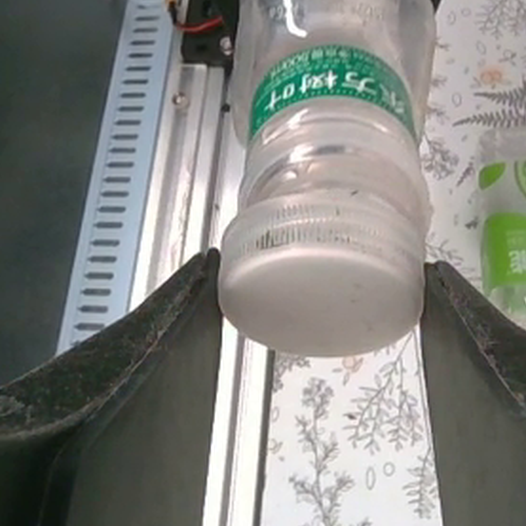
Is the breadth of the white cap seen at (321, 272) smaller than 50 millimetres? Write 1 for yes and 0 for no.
1
